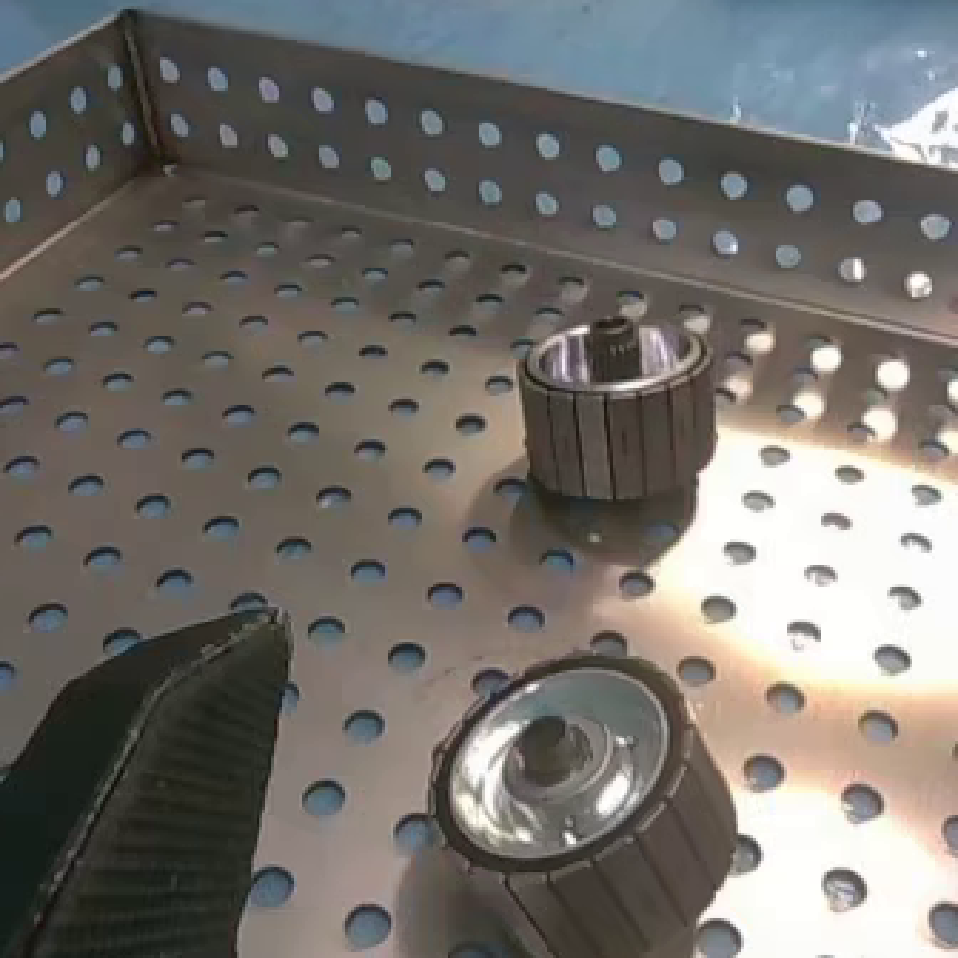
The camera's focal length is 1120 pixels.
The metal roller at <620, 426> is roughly 3.3 centimetres across.
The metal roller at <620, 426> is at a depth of 18.8 centimetres.
